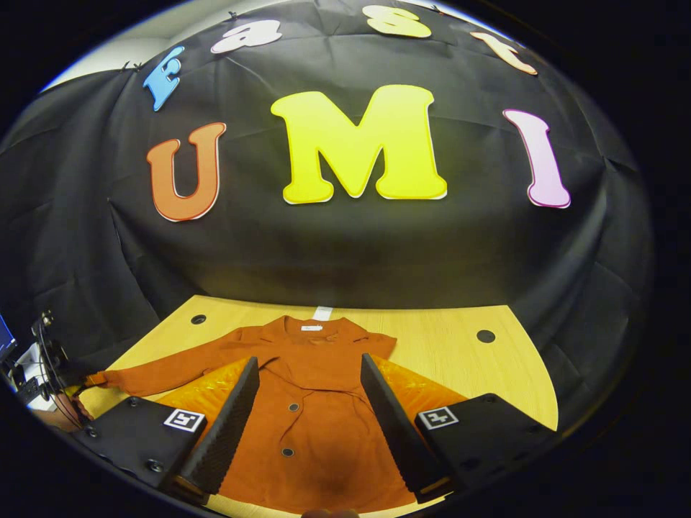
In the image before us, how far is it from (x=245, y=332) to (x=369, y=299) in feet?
1.205

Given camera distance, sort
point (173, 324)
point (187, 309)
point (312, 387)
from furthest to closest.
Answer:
point (187, 309) → point (173, 324) → point (312, 387)

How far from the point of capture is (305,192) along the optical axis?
0.490m

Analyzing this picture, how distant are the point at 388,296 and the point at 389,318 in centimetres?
7.5

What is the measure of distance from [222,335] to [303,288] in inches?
11.32

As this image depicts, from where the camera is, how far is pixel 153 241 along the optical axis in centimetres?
56.3

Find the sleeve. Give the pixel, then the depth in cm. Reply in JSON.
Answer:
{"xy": [173, 373], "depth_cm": 37.5}

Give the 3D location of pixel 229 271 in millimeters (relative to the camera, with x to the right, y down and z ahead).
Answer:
(-345, 42, 623)

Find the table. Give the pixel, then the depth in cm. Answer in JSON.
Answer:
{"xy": [481, 367], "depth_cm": 40.9}

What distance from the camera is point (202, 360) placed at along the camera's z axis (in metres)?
0.439

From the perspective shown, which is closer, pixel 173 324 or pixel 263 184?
pixel 263 184

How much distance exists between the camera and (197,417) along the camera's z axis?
2.18 inches

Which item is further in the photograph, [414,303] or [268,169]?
[414,303]

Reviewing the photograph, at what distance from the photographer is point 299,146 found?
0.447m

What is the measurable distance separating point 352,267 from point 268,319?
31.0cm

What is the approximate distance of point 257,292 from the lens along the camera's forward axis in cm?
68.2

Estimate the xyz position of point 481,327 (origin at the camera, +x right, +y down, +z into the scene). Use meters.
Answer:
(0.394, 0.212, 0.546)

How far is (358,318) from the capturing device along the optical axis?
0.641m

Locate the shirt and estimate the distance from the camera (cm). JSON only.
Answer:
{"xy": [312, 425], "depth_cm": 28.9}

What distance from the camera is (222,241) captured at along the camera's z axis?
0.566m
